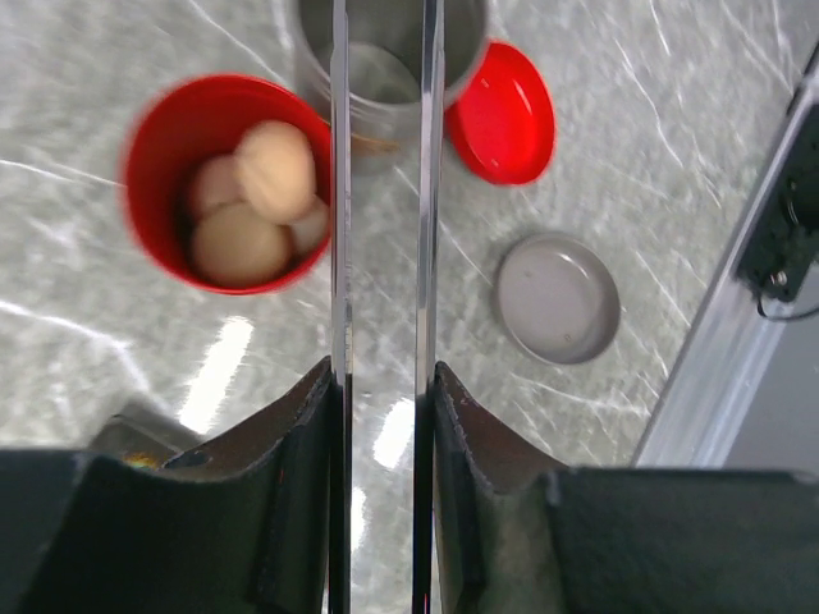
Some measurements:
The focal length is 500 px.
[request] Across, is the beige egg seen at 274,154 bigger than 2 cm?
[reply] Yes
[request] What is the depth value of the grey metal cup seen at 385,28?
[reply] Roughly 39.8 cm.
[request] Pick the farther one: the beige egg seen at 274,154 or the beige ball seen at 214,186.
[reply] The beige ball, by depth.
